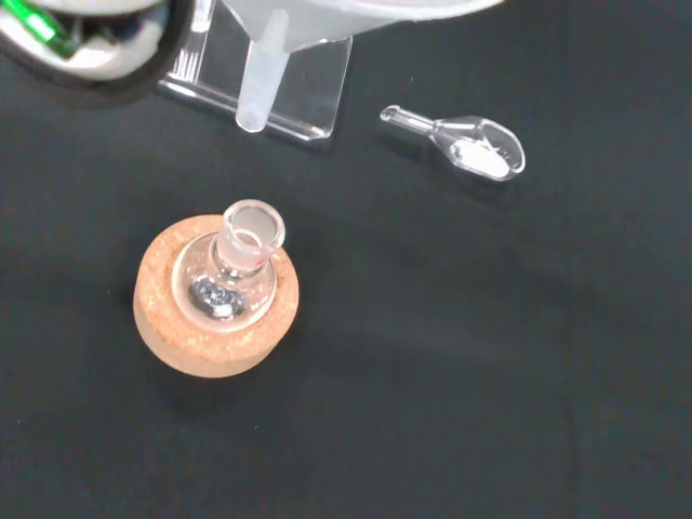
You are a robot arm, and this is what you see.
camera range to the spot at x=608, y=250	47.6 centimetres
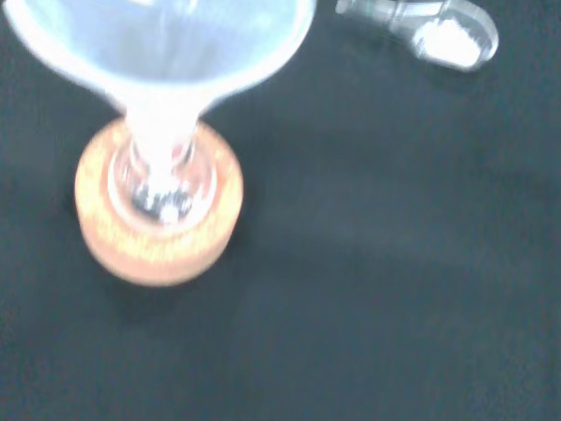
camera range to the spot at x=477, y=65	40.7 centimetres
